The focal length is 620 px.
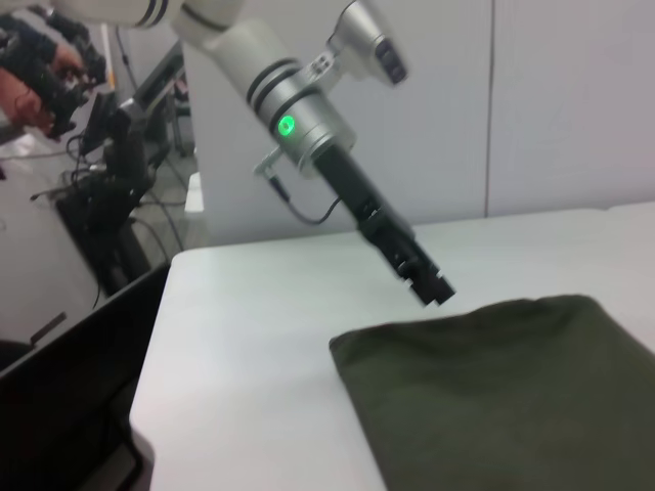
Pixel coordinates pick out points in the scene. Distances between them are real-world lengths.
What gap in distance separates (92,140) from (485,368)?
1.389 meters

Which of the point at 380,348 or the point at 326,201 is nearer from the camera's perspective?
the point at 380,348

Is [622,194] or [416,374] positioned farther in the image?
[622,194]

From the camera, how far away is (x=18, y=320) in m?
1.645

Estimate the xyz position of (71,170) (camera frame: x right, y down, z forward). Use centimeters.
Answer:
(-71.3, -21.1, 169.7)

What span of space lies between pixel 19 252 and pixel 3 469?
3.987ft

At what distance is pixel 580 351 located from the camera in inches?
19.61

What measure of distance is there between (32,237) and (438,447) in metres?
1.520

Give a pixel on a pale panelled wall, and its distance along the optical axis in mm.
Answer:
(573,102), 829 mm

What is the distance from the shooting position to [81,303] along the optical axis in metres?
1.765

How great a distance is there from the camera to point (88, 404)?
2.164ft

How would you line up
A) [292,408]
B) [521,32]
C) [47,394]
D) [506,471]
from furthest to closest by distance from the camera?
[521,32], [47,394], [292,408], [506,471]

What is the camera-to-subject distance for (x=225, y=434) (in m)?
0.433

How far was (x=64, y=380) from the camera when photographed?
61.2 centimetres

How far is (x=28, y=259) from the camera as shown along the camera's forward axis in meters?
1.642

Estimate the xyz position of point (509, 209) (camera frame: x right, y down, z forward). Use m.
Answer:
(0.249, -0.055, 0.884)

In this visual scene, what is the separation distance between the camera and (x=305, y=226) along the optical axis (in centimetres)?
86.4

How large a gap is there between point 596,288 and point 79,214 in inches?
55.81
